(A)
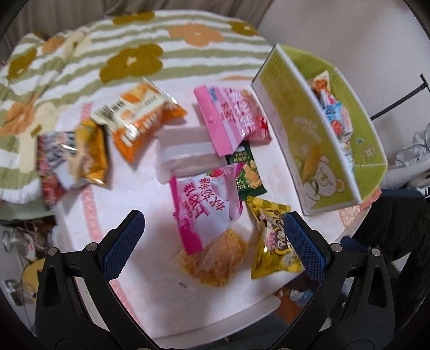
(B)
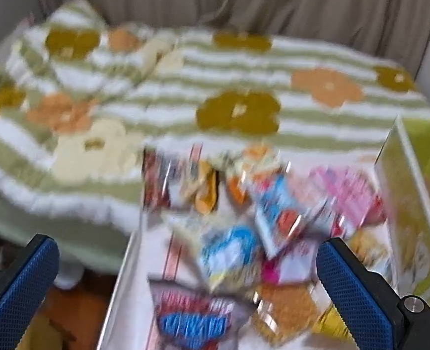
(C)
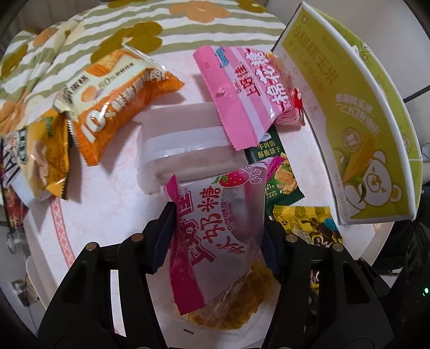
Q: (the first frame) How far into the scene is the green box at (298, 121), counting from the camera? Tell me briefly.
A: 24.2 centimetres.
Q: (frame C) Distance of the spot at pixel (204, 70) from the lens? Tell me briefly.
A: 15.1 centimetres, roughly.
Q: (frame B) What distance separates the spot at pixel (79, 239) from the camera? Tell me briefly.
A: Roughly 80.3 centimetres from the viewpoint.
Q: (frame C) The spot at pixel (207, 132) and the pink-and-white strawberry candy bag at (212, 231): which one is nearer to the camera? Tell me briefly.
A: Looks like the pink-and-white strawberry candy bag at (212, 231).
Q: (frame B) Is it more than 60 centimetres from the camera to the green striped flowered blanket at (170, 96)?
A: yes
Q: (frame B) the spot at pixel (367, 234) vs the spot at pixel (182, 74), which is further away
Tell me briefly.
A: The spot at pixel (182, 74), by depth.
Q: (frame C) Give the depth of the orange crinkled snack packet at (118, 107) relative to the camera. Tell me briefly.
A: Roughly 11.6 centimetres.
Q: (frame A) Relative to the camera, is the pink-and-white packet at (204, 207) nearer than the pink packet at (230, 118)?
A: yes
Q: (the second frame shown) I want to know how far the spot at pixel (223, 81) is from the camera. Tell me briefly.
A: The depth is 109.5 centimetres.
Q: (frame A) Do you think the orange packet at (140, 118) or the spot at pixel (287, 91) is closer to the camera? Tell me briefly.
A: The orange packet at (140, 118).
